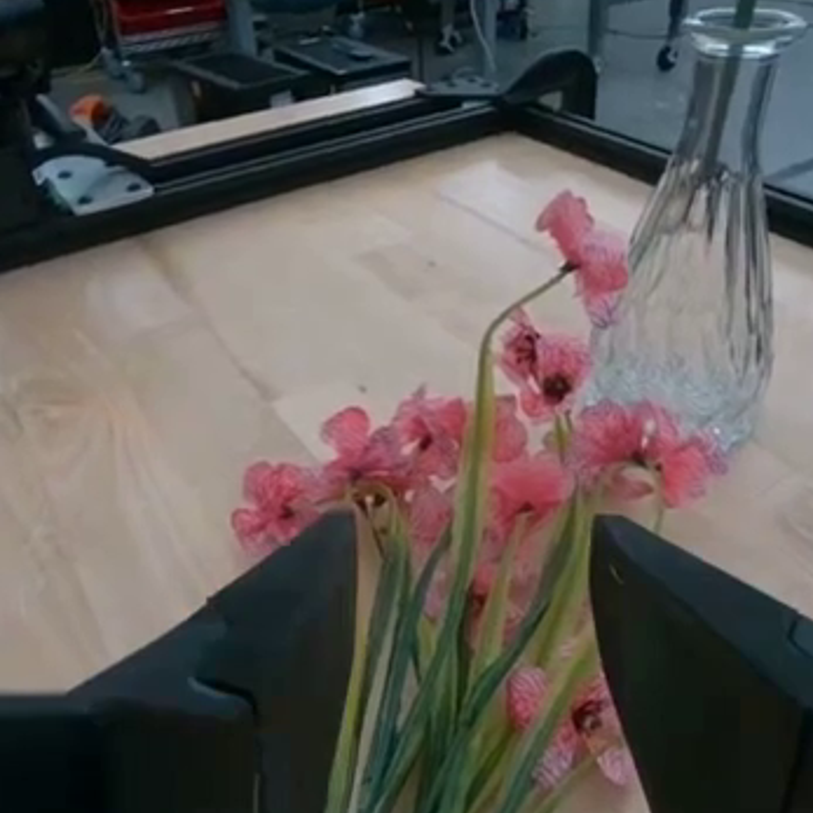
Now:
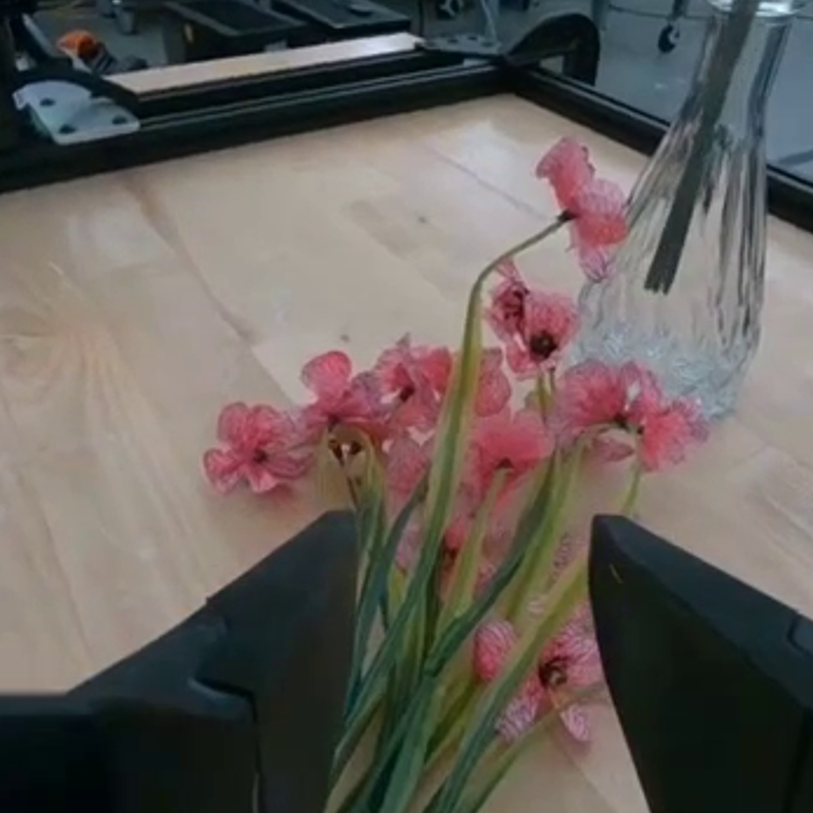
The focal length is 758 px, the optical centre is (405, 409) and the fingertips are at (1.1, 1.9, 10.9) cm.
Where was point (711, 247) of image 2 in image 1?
[716, 278]
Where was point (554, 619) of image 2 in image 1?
[585, 663]
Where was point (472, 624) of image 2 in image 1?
[503, 672]
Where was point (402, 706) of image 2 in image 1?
[438, 760]
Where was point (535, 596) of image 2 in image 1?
[565, 640]
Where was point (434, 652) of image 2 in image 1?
[468, 702]
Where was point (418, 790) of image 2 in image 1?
out of view
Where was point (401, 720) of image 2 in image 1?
[439, 774]
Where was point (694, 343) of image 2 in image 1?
[708, 373]
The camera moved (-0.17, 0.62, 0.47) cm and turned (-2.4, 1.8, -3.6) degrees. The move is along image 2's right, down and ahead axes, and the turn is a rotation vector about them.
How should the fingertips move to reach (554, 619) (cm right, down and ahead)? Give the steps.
Match in image 1: (585, 663)
Lens distortion: small, but the parallax is too slight for a reliable depth
Depth ≈ 20.5 cm
Right of the camera = (x − centre x) × depth / focal length = (554 − 405) × 20.5 / 758 = 4.0 cm
Down from the camera = (y − centre y) × depth / focal length = (619 − 409) × 20.5 / 758 = 5.7 cm
From the fingertips = (right, down, depth) − fingertips = (4.0, 5.7, 20.5) − (1.1, 1.9, 10.9) = (2.9, 3.8, 9.6) cm
Would the fingertips close on that exact spot? no
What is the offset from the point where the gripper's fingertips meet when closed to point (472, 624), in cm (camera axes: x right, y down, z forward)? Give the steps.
Match in image 1: (503, 672)
Lens distortion: small
Without the rotation = (503, 672) rotated by (2.4, -1.8, 3.6) degrees = (462, 641)
Shift in y = 641 − 624 = 17 px
Pixels from centre = 641 − 409 = 232 px
Depth = (focal length × move down − pixels from centre × move ahead) / shift = (758 × 0.62 − 232 × 0.47) / 17 = (469.96 − 109.04) / 17 = 360.92 / 17 = 21.2 cm
Right of the camera = (x − centre x) × depth / focal length = (472 − 405) × 21.2 / 758 = 1.9 cm
Down from the camera = (y − centre y) × depth / focal length = (624 − 409) × 21.2 / 758 = 6.0 cm
From the fingertips = (right, down, depth) − fingertips = (1.9, 6.0, 21.2) − (1.1, 1.9, 10.9) = (0.8, 4.1, 10.3) cm
Would the fingertips close on that exact spot? no
